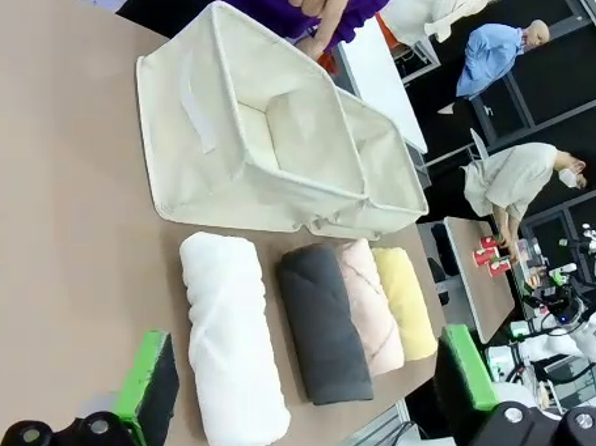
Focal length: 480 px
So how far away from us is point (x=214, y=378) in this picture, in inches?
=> Somewhere near 16.6 inches.
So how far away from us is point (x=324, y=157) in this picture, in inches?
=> Somewhere near 27.8 inches.
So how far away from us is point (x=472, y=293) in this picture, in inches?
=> Somewhere near 81.5 inches.
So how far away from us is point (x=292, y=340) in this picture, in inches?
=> Somewhere near 24.4 inches.
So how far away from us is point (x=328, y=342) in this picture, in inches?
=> Somewhere near 22.8 inches.
